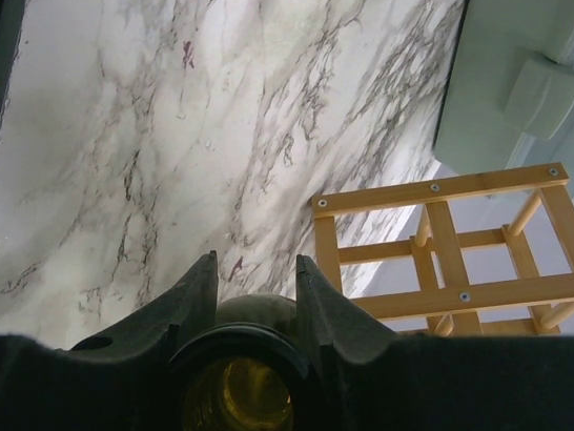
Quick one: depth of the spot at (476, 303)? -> Close to 12.8 inches.
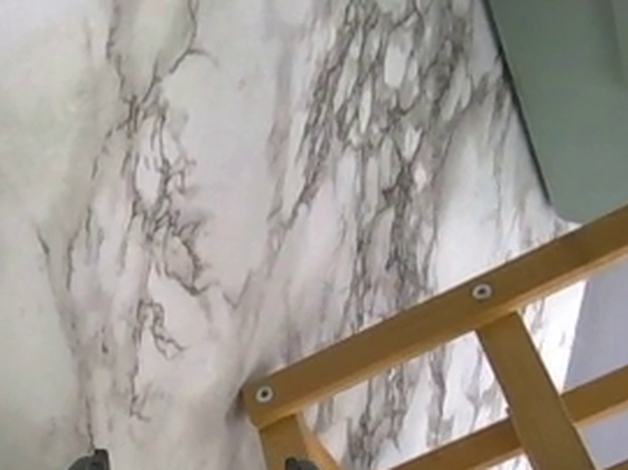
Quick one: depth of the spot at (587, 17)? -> Close to 19.2 inches.
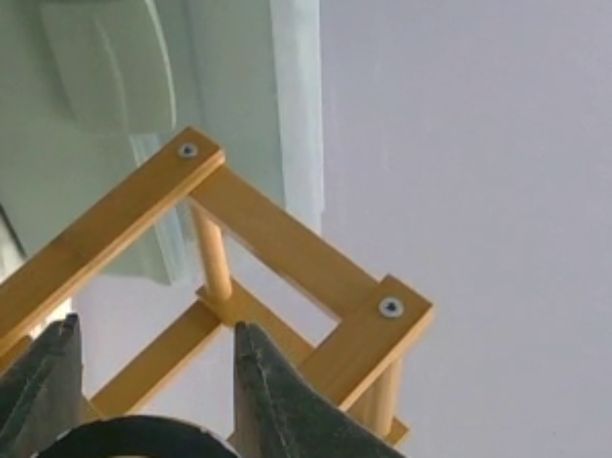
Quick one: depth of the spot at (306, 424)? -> Close to 3.7 inches.
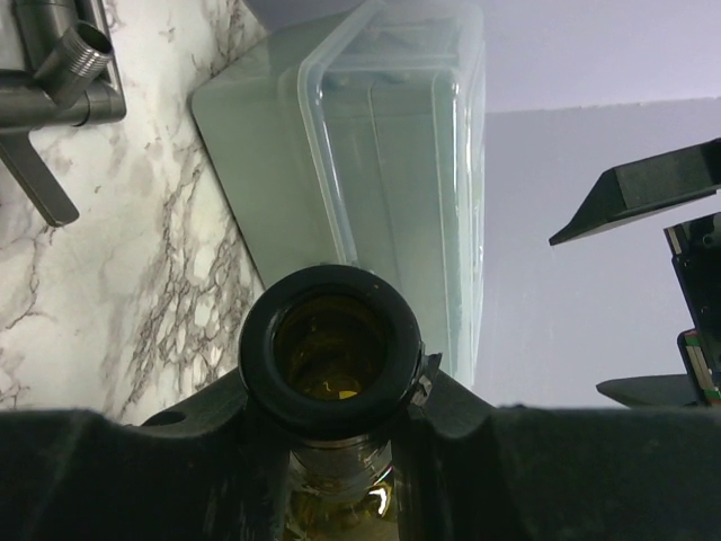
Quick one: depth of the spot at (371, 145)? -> Close to 12.9 inches.
